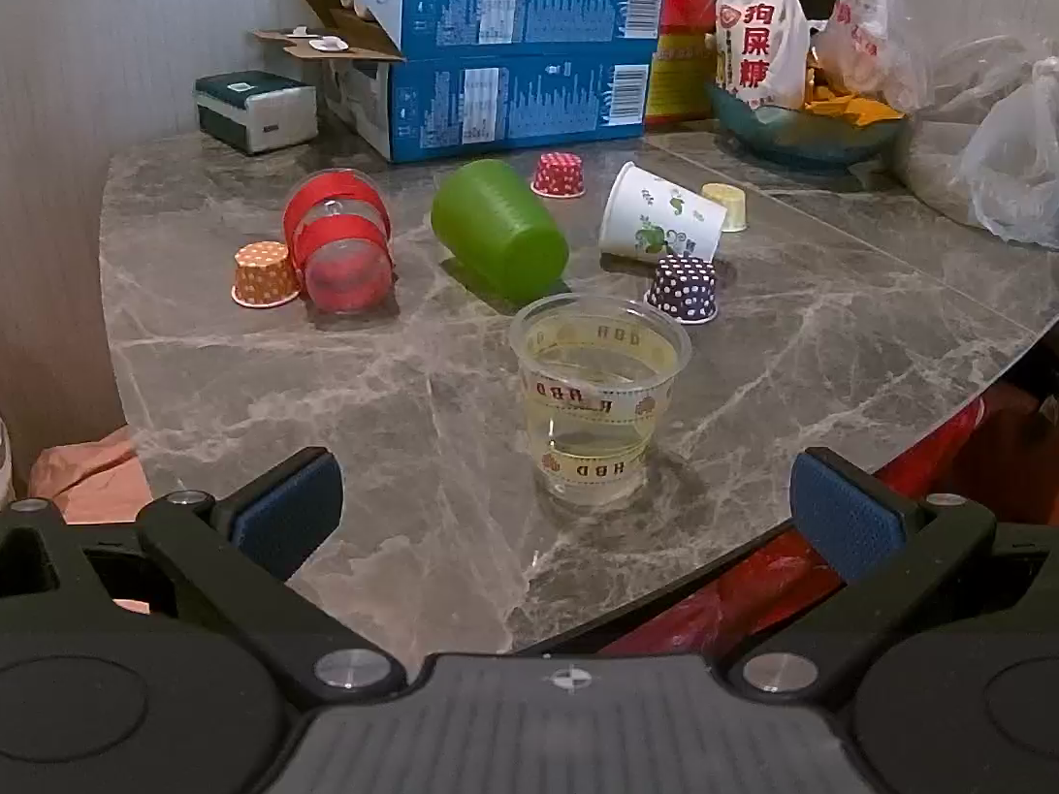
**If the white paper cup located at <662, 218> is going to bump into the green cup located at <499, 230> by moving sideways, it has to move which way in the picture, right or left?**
left

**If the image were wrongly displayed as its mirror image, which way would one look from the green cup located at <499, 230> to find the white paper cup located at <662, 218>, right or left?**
left

